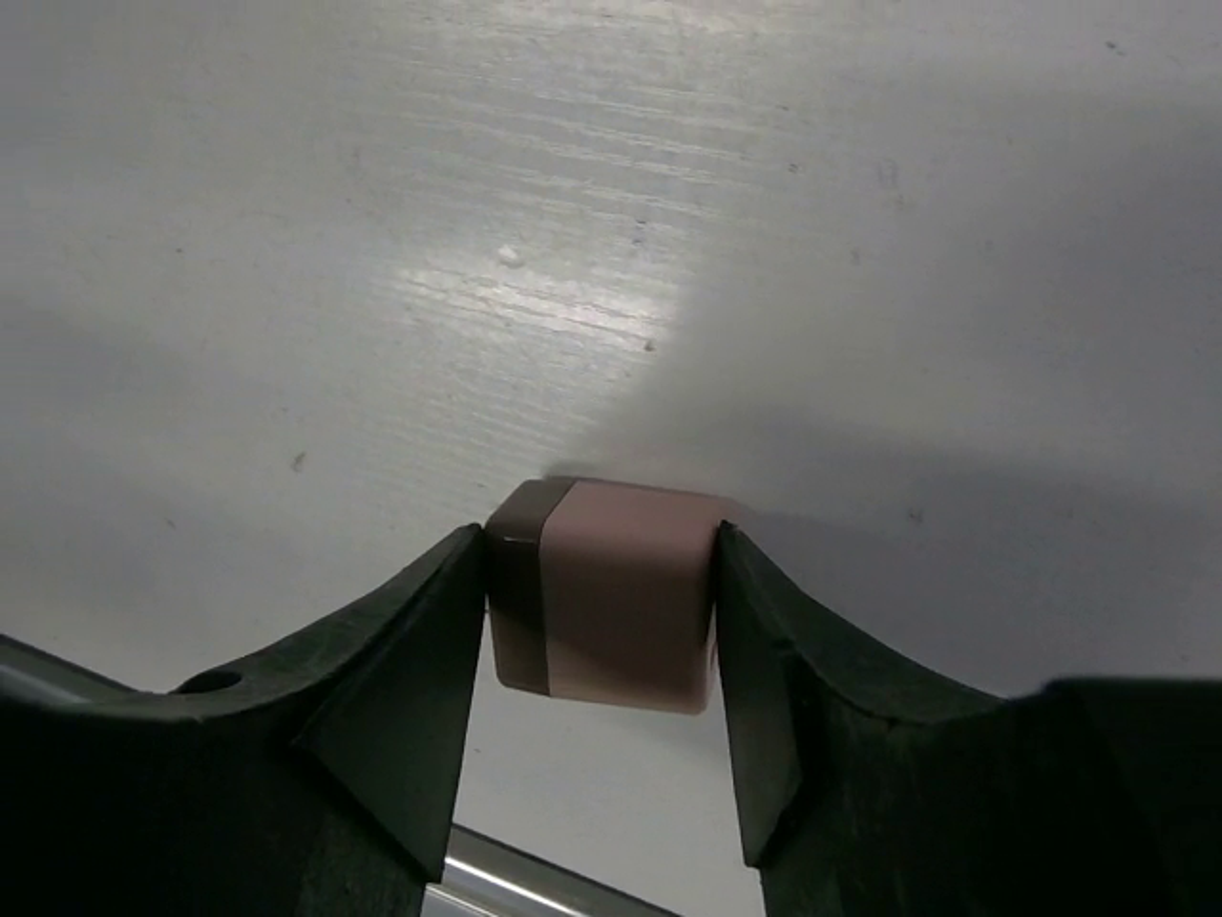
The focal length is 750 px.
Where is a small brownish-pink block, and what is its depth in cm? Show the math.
Pixel: (600, 593)
Opposite edges: (490, 579), (710, 605)
Apparent size = √((710 − 490)² + (605 − 579)²) = 222 px
Physical size ≈ 4.2 cm
Distance = focal length × physical size ÷ apparent size = 750 × 4.2 ÷ 222 = 14.2 cm
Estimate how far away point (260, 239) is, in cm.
16.6
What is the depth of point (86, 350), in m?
0.198
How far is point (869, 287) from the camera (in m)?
0.129
